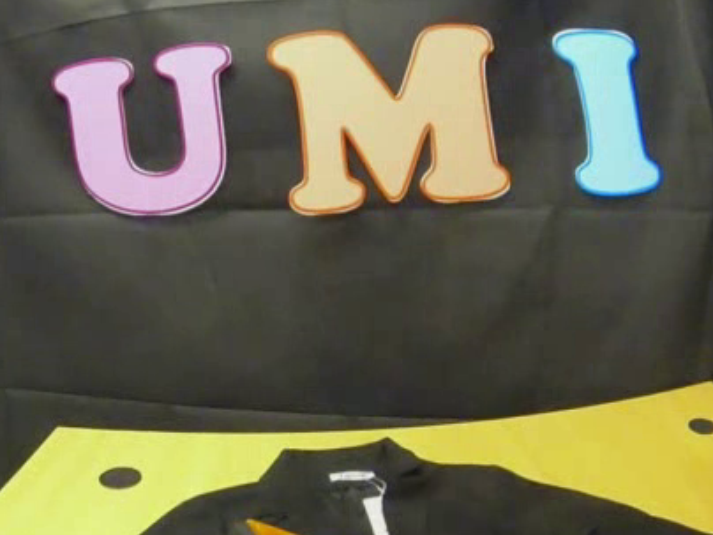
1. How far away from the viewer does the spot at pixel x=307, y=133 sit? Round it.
80 centimeters
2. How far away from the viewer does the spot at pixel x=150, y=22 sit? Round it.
77 centimeters
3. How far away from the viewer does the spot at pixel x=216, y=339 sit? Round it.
84 centimeters
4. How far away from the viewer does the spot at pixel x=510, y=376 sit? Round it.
87 centimeters
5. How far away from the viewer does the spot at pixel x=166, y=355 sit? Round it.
83 centimeters
